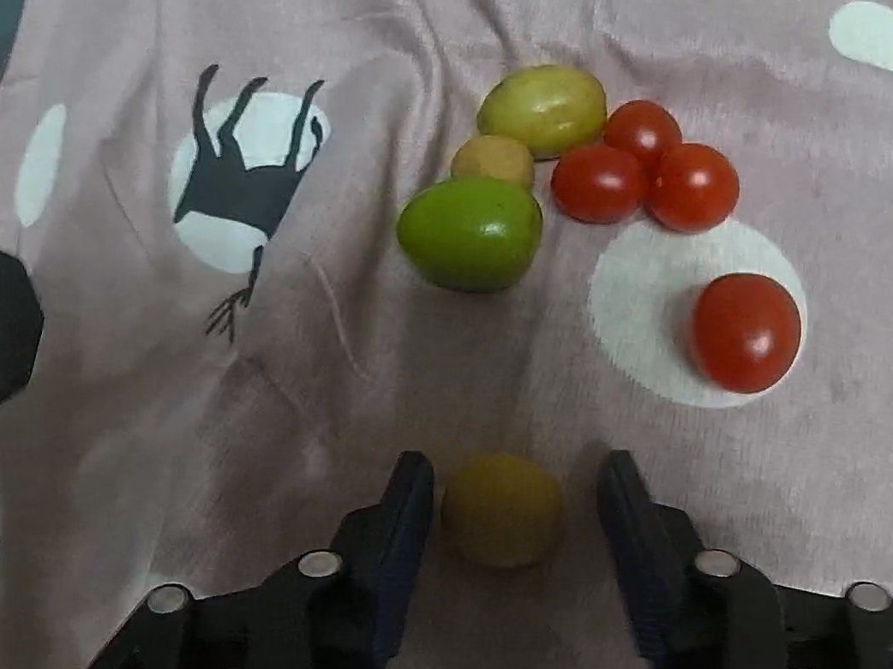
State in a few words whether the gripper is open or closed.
It is open
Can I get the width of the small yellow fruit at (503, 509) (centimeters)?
about 2.7 cm
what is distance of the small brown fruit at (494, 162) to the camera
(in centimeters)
about 16.0 cm
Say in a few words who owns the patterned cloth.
Can't tell from the photo
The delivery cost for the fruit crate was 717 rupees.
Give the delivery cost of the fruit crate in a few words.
717 rupees
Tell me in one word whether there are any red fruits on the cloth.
Yes
